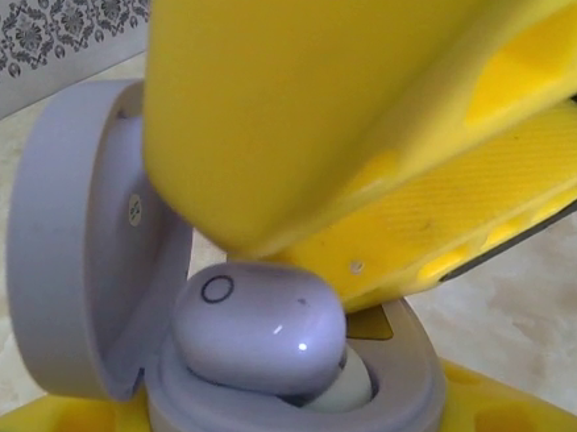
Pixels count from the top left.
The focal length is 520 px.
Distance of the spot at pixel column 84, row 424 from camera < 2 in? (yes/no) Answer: No.
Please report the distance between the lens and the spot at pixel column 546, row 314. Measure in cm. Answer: 29.4 cm.
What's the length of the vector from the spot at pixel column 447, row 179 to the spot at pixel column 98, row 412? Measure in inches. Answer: 2.3 in.
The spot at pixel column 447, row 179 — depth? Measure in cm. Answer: 7.5 cm.
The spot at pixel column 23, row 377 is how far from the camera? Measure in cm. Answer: 27.9 cm.
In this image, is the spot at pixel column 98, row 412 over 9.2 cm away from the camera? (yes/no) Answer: No.
